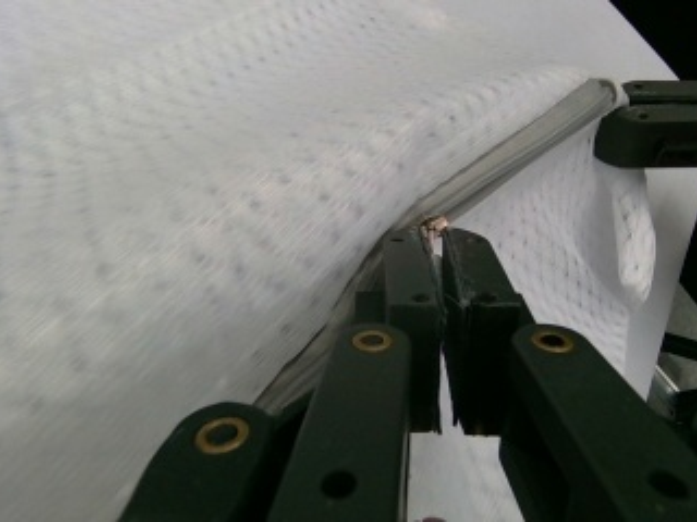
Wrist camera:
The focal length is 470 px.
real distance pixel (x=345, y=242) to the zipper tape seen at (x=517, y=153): 63 mm.
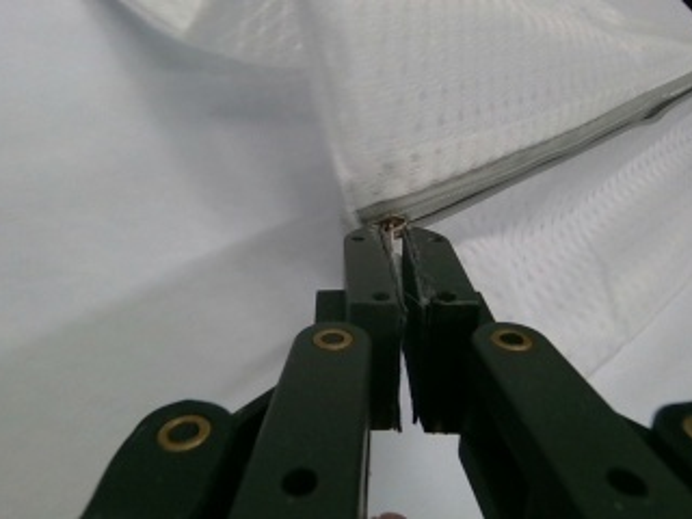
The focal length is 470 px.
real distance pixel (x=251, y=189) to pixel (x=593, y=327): 143 mm.
